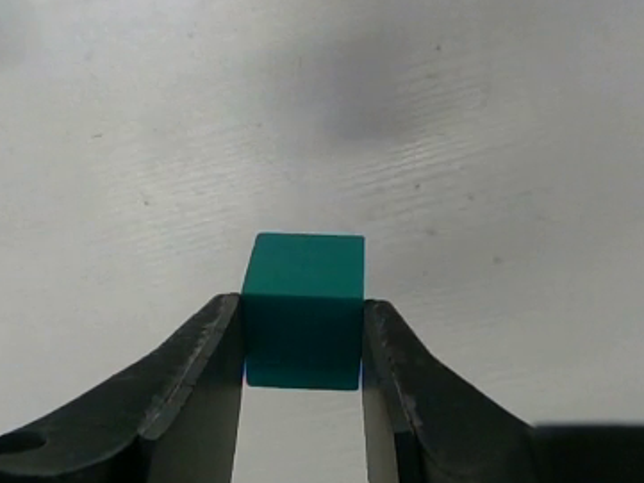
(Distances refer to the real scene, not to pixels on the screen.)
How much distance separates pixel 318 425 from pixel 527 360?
8.5 cm

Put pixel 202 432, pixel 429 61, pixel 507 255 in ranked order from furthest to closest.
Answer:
pixel 507 255, pixel 429 61, pixel 202 432

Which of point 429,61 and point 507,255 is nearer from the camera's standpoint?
point 429,61

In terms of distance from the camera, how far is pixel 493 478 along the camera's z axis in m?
0.04

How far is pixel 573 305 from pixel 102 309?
0.565 ft

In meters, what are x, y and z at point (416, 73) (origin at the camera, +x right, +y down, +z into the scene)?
(0.030, -0.053, 0.219)

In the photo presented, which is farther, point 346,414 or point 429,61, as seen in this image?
point 346,414

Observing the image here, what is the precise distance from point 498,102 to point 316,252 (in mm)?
102

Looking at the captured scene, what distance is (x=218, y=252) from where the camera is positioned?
0.25m

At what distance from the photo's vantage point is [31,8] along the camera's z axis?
0.21 metres

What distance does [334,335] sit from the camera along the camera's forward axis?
0.14m

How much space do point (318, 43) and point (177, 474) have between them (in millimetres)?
162

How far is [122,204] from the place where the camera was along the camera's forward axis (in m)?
0.24

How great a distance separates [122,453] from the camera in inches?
2.63

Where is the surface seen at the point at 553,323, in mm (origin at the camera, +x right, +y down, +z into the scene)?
(85, 30, 255)

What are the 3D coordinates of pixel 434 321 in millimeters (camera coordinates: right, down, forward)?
(41, 29, 256)

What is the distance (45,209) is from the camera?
9.51 inches

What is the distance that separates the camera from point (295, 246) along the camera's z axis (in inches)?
6.05

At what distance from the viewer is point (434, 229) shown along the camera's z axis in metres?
0.24

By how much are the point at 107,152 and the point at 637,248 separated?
18.5 cm

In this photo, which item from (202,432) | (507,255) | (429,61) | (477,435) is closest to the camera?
(477,435)

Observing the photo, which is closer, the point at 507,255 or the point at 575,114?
the point at 575,114

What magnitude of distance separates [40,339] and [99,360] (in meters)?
0.02
